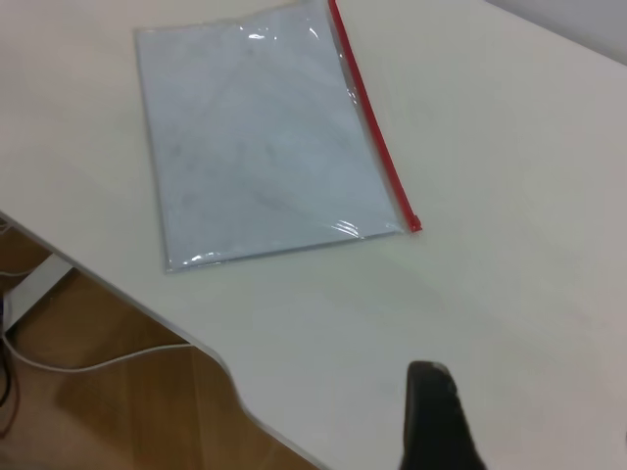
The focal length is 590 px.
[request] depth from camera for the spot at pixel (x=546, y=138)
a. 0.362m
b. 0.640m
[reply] b. 0.640m
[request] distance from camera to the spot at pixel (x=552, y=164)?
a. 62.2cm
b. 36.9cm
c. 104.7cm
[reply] a. 62.2cm
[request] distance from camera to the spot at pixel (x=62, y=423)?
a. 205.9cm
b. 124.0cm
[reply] b. 124.0cm
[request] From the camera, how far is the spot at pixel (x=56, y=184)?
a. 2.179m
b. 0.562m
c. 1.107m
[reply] b. 0.562m
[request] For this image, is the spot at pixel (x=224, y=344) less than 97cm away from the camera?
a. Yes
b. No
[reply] a. Yes
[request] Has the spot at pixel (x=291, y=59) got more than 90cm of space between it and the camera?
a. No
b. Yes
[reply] a. No
